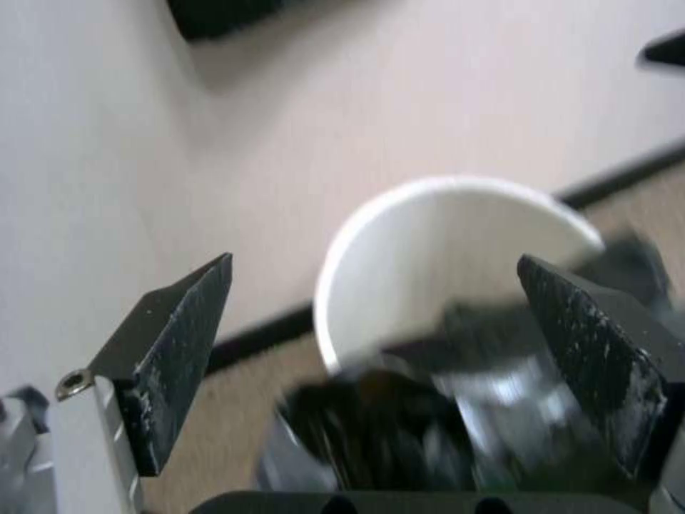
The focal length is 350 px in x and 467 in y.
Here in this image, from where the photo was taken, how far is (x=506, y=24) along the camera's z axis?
489mm

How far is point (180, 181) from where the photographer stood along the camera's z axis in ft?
1.478

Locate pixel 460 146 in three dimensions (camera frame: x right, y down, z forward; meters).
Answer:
(0.188, -0.135, 0.555)

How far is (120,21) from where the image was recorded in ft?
1.186

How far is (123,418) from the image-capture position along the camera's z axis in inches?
2.83

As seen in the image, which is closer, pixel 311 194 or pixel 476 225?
pixel 476 225

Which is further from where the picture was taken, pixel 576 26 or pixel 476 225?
pixel 576 26

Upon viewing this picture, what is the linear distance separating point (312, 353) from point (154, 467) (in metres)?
0.525

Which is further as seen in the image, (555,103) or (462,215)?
(555,103)

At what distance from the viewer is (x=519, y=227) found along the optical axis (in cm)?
34.3

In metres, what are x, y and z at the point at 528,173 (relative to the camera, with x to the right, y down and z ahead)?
(0.332, -0.115, 0.619)

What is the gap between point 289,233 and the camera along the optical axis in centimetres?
53.1

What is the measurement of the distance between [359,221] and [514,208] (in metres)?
0.154

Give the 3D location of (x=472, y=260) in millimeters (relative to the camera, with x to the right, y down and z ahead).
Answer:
(141, 1, 379)

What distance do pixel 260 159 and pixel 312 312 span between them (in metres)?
0.225

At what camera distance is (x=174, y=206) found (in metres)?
0.461

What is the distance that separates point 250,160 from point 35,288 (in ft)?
1.018

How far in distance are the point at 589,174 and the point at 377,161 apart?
444 mm

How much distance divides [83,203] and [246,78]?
0.767 ft

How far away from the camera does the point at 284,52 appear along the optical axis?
1.386 feet

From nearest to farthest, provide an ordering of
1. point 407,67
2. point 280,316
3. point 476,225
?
point 476,225 < point 407,67 < point 280,316

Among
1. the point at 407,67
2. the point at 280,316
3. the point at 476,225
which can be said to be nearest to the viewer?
the point at 476,225

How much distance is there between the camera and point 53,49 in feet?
1.166
